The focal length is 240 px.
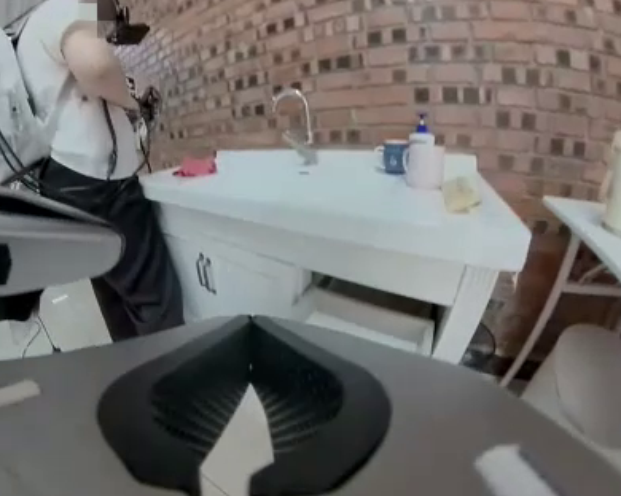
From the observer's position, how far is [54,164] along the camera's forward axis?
34.1cm

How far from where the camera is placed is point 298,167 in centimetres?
76.3

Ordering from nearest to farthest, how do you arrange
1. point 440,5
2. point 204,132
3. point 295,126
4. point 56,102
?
point 56,102
point 440,5
point 295,126
point 204,132

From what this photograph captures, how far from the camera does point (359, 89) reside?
0.680 metres

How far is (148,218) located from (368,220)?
0.603m

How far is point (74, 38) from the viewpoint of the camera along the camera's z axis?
0.693 ft

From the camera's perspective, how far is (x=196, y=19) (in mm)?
708

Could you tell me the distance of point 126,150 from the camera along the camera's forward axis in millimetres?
501

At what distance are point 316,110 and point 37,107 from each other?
2.735ft

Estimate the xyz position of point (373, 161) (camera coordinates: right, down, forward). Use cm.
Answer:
(20.9, -26.9, 74.4)

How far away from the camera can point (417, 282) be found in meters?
0.389

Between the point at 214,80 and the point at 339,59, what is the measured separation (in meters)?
0.590

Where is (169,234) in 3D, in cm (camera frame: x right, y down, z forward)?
(-43.7, -2.9, 67.2)

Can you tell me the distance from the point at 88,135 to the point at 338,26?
0.821 meters

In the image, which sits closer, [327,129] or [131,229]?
[131,229]

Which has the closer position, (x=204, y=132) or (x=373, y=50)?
(x=373, y=50)

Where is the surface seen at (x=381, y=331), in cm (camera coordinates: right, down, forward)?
(13.8, 16.3, 47.8)

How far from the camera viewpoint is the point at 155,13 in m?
0.740

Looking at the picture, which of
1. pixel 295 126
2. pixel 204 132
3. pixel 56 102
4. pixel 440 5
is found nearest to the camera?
pixel 56 102

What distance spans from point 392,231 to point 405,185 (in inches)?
11.71

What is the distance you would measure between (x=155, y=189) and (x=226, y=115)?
0.572m

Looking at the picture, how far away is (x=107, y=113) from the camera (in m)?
0.405

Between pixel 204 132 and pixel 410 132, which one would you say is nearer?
pixel 410 132
